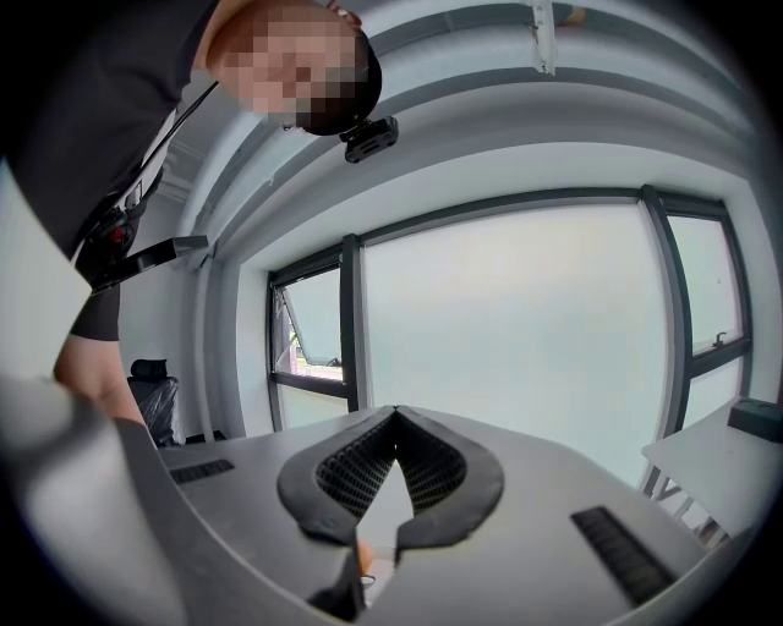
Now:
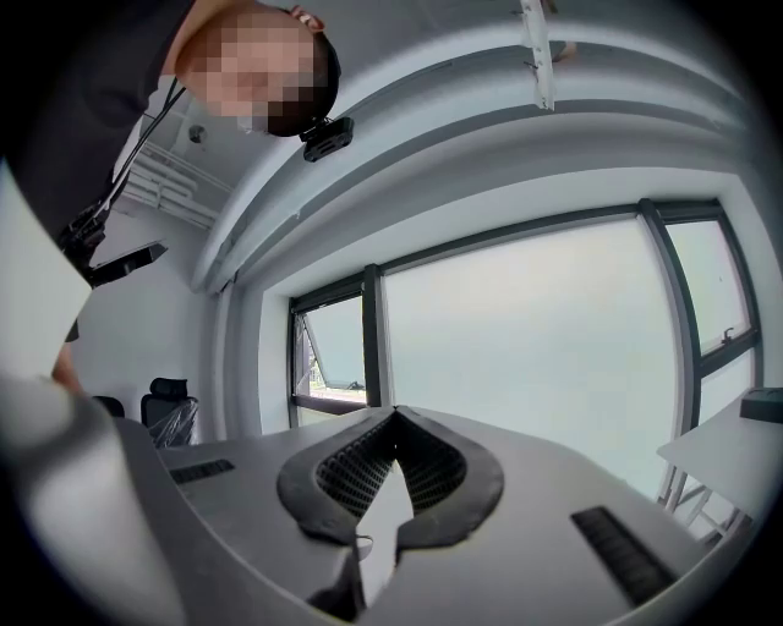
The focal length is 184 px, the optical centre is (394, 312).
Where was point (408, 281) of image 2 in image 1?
[389, 254]
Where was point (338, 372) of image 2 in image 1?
[317, 348]
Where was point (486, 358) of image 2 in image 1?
[468, 338]
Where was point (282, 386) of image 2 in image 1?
[261, 364]
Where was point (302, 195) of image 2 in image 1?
[276, 158]
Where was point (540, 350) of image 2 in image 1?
[526, 332]
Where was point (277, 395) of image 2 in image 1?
[256, 373]
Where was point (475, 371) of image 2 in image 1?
[455, 351]
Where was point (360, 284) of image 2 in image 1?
[338, 255]
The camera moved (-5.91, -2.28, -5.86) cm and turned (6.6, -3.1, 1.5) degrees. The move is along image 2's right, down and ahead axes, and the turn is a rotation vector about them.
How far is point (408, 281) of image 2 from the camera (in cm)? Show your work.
In image 1: (389, 254)
Lens distortion: small
Corrected for the turn = (389, 254) rotated by (-6.6, 3.1, -1.5) degrees = (398, 277)
Disparity in x = 398 - 408 = -10 px
Pixels from centre = 398 - 394 = 4 px
Depth = (focal length * move right - pixels from centre * move ahead) / disparity = (184 * (-5.91) - 4 * (-5.86)) / (-10) = (-1087.44 - (-23.44)) / (-10) = -1064 / (-10) = 106.4 cm
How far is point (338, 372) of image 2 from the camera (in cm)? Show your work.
In image 1: (317, 348)
Lens distortion: small
Corrected for the turn = (317, 348) rotated by (-6.6, 3.1, -1.5) degrees = (328, 372)
Disparity in x = 328 - 338 = -10 px
Pixels from centre = 328 - 394 = -66 px
Depth = (focal length * move right - pixels from centre * move ahead) / disparity = (184 * (-5.91) - (-66) * (-5.86)) / (-10) = (-1087.44 - 386.76) / (-10) = -1474.2 / (-10) = 147.4 cm
